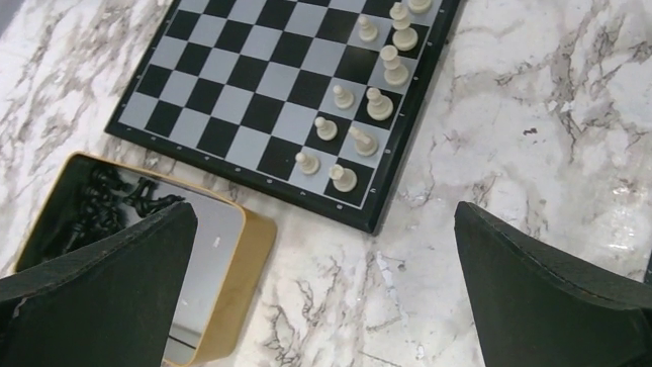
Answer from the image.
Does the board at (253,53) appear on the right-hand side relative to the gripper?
no
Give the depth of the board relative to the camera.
39.7 centimeters
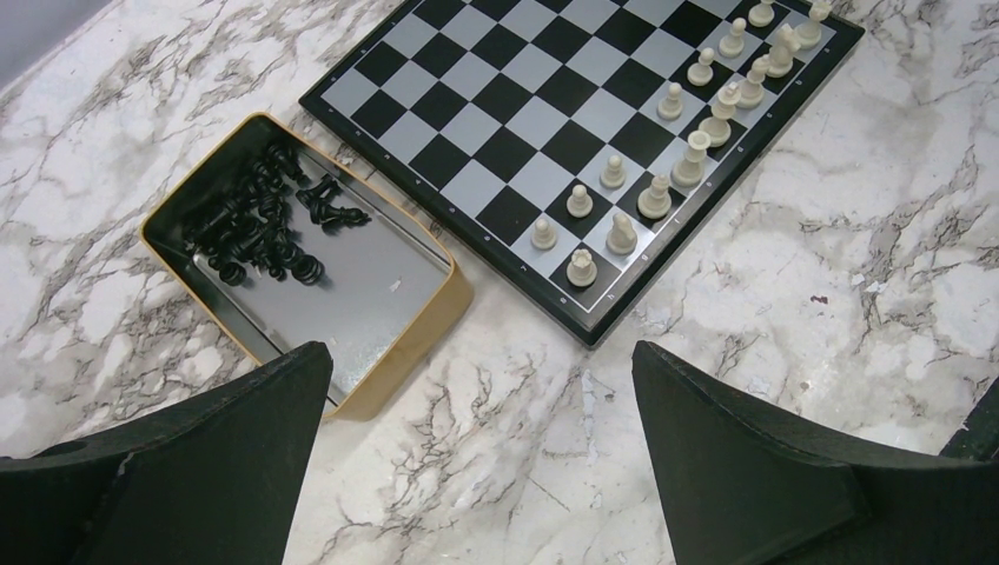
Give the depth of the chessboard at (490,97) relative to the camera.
35.6 centimeters
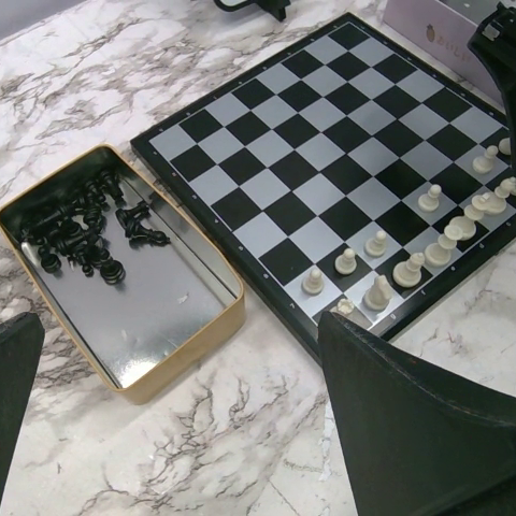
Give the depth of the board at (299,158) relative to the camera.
41.3 centimeters
